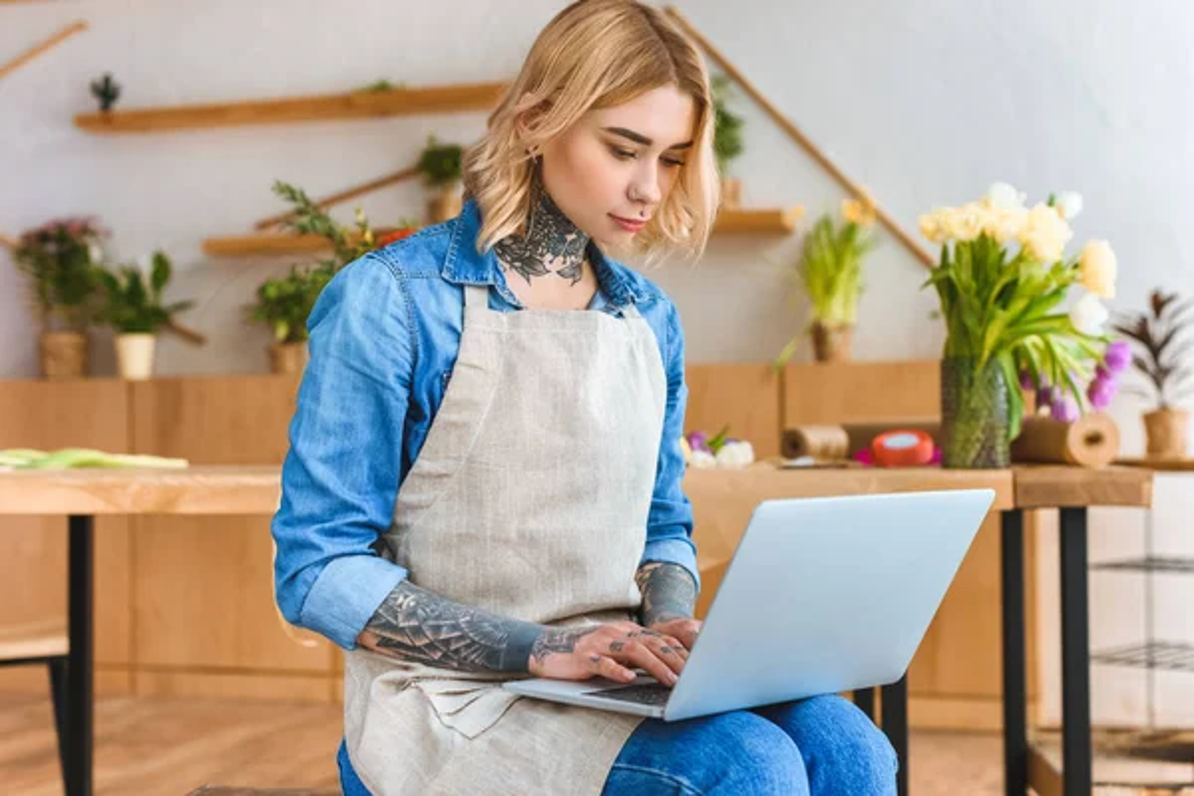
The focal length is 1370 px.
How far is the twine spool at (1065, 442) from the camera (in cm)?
264.5
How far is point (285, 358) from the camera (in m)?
4.914
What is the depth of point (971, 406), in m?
2.674
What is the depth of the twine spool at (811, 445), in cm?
320.5
